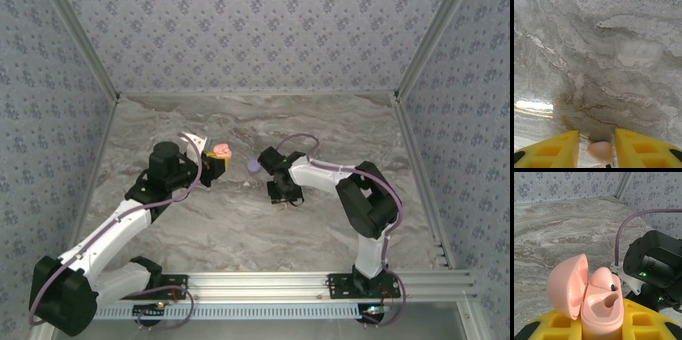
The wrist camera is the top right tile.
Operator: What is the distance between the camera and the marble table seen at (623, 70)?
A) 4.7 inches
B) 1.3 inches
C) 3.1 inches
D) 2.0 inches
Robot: C) 3.1 inches
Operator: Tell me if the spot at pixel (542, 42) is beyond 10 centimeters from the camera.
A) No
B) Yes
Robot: A) No
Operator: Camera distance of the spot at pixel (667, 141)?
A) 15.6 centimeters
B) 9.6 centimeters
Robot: B) 9.6 centimeters
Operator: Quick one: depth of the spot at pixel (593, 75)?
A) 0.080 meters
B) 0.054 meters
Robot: A) 0.080 meters
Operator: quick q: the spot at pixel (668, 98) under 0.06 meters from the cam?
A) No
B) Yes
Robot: A) No
